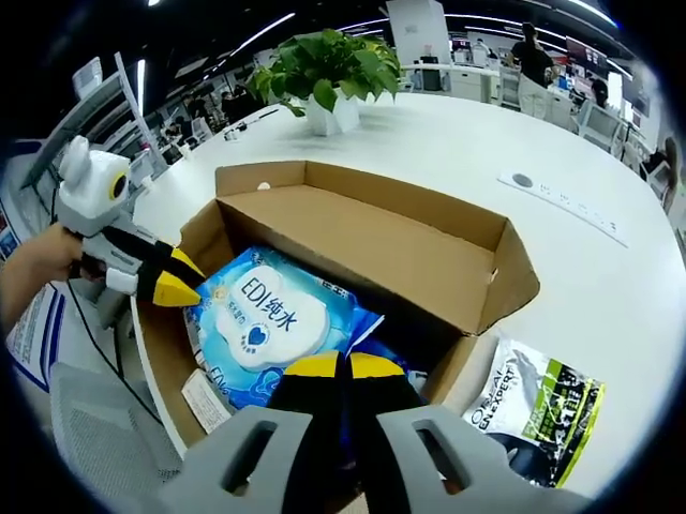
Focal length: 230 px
<question>What's the distance to the potted plant @ 327,75 from the camera position?
A: 25 in
B: 15 in</question>
<answer>B</answer>
<question>Give me the range from the camera to the blue pack @ 268,321.
A: 9 in
B: 6 in</question>
<answer>B</answer>
<question>What's the range from the camera to the surface at 364,112?
A: 6 in
B: 3 in
C: 25 in
D: 13 in</question>
<answer>C</answer>
<question>What's the depth to the surface at 366,310?
A: 6 in
B: 9 in
C: 3 in
D: 16 in</question>
<answer>A</answer>
<question>So how far is the surface at 474,352 from the surface at 466,193?
A: 4 in
B: 9 in</question>
<answer>B</answer>
<question>Tell which is farther away: the surface at 375,202 or the surface at 474,352.
A: the surface at 474,352
B: the surface at 375,202</question>
<answer>B</answer>
<question>depth check: the surface at 466,193 vs the surface at 503,361, which is farther
A: the surface at 503,361
B: the surface at 466,193</question>
<answer>B</answer>
